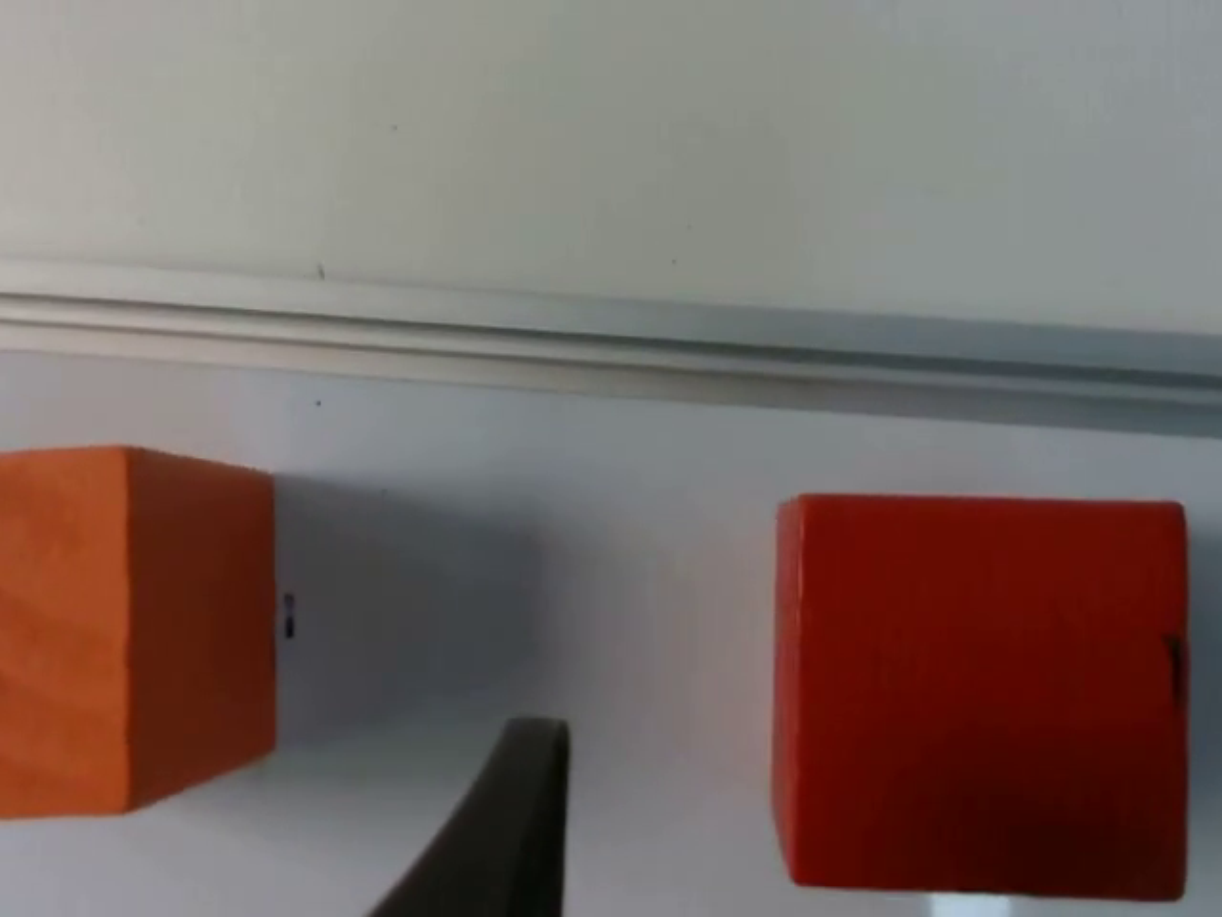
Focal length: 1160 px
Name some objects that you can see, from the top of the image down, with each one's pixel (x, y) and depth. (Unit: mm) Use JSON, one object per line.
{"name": "orange cube", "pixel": [138, 585], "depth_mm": 162}
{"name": "red cube", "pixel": [972, 694], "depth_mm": 146}

